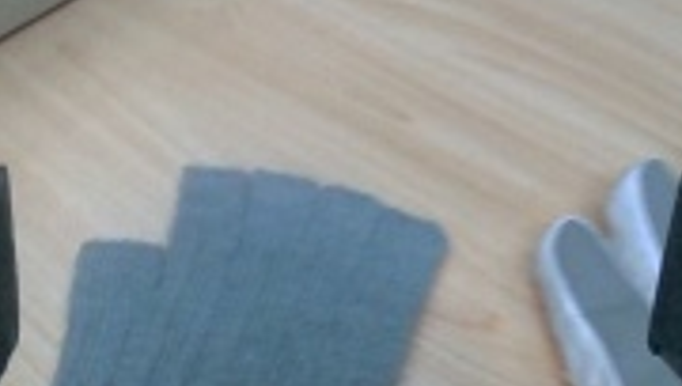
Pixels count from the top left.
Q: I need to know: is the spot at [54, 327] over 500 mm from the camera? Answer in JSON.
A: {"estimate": false}
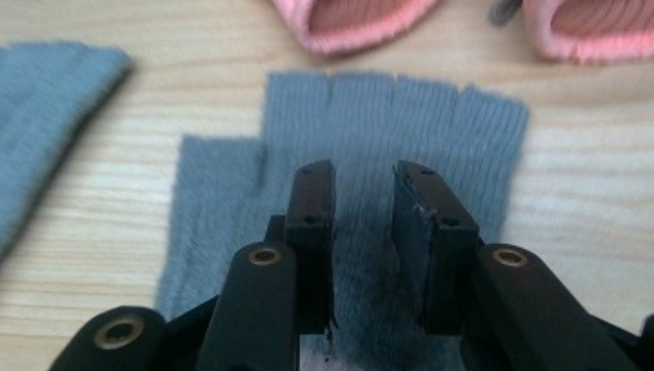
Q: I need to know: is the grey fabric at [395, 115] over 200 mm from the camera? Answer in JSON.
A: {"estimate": false}
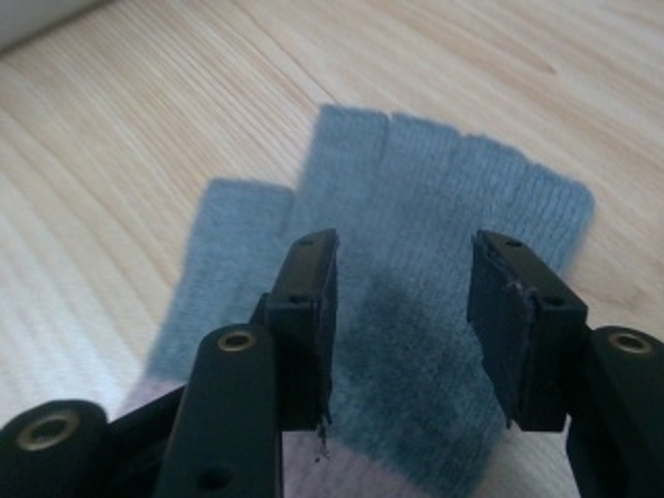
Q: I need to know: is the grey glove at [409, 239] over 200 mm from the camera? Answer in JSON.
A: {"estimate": false}
